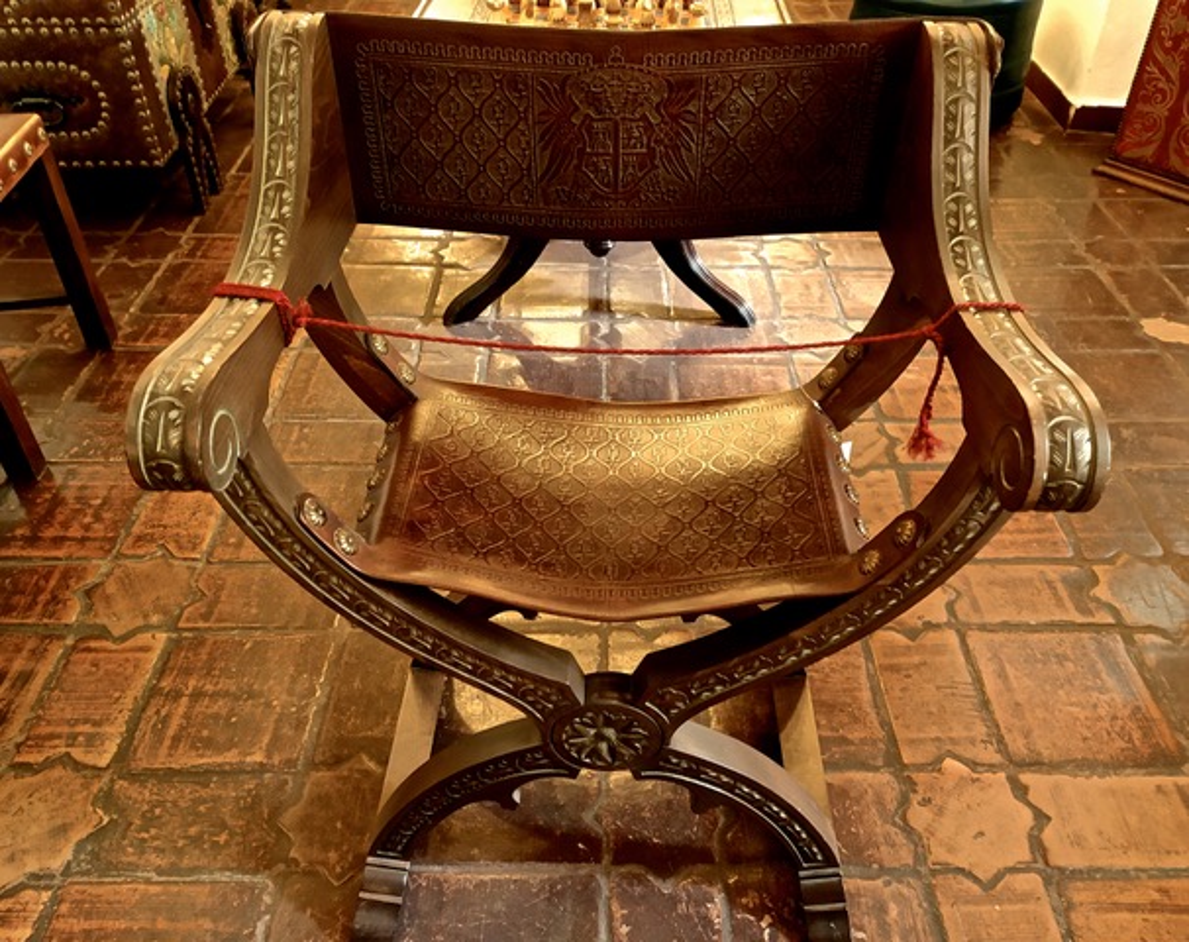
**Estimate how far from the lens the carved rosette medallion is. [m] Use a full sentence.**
From the viewpoint of this photo, the carved rosette medallion is 1.21 m away.

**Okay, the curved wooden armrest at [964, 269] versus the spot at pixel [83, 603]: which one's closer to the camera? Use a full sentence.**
Out of the curved wooden armrest at [964, 269] and the spot at pixel [83, 603], closest to the camera is the curved wooden armrest at [964, 269].

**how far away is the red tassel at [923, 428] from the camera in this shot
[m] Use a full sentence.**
Measured from the camera, the red tassel at [923, 428] is 1.19 m away.

